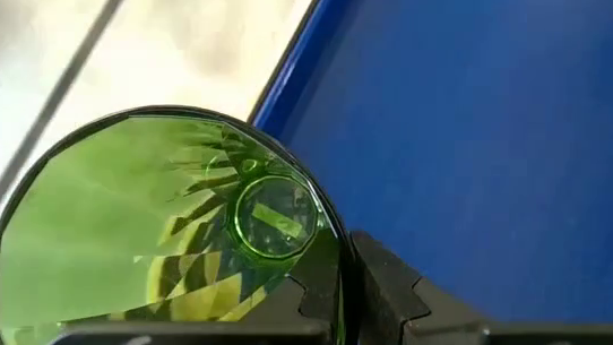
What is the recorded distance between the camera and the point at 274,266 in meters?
0.136

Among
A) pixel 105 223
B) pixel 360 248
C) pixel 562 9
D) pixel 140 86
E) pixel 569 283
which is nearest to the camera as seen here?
pixel 360 248

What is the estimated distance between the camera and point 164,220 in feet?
0.452

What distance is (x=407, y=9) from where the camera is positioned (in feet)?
1.207

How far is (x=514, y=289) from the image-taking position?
0.289 metres

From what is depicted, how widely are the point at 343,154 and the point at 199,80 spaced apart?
1.270 meters

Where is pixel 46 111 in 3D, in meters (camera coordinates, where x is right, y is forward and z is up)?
(-1.131, 1.605, 0.266)

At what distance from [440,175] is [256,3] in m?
1.409

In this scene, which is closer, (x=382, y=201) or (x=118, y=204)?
(x=118, y=204)

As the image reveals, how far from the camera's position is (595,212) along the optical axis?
290mm

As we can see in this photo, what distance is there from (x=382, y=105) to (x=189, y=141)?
0.830 feet

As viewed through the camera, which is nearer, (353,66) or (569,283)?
(569,283)

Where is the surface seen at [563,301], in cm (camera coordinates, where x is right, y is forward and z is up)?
(20.3, 27.9, -10.2)

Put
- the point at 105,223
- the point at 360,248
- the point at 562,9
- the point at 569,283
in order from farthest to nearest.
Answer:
the point at 562,9 → the point at 569,283 → the point at 105,223 → the point at 360,248

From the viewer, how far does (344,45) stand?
374 mm

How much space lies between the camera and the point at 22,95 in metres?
1.657

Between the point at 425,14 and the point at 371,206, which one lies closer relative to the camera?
the point at 371,206

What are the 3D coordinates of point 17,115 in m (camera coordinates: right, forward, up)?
(-1.281, 1.633, 0.250)

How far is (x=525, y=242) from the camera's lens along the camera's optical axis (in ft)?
0.968

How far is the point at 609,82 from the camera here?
0.310 metres

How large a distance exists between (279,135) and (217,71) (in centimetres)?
120.9

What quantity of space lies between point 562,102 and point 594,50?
56 millimetres

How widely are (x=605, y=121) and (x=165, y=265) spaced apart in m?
0.357
